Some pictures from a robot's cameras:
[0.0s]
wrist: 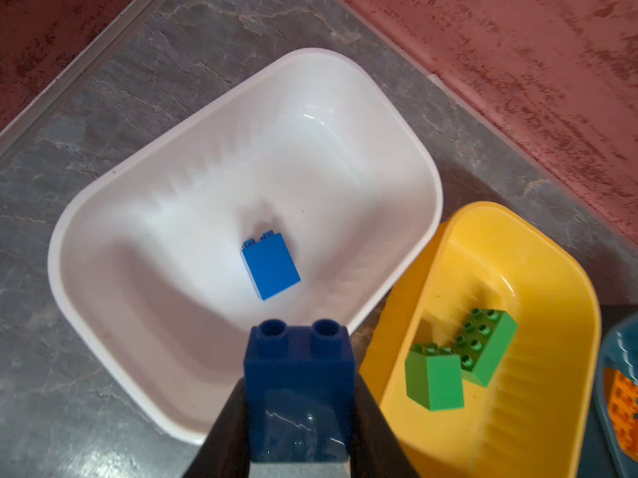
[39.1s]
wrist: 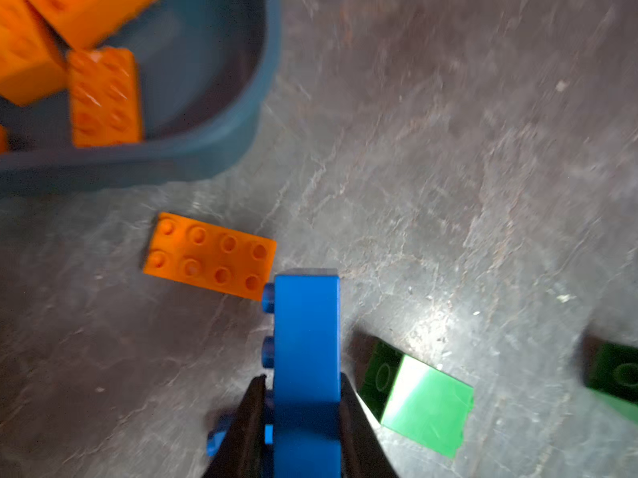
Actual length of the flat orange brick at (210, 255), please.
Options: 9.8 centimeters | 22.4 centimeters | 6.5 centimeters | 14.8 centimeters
6.5 centimeters
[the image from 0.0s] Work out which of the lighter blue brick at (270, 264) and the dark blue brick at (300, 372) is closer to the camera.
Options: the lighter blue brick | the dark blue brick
the dark blue brick
